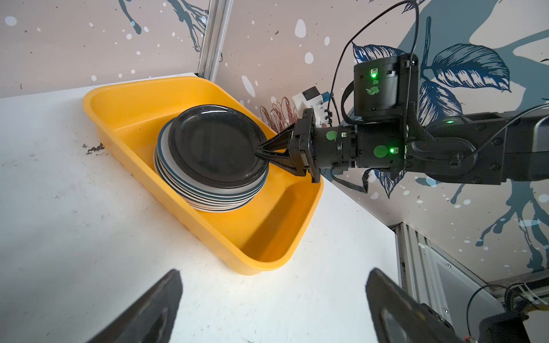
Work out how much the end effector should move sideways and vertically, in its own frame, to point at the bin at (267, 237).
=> left: 0.007 m / down: 0.156 m
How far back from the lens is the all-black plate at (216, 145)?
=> 0.323 m
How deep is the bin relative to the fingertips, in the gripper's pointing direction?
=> 0.179 m
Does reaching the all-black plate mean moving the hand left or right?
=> left
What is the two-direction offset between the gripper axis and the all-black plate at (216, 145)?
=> left: 0.091 m / down: 0.027 m
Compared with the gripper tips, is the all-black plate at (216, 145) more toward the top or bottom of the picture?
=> top
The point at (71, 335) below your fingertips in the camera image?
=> yes
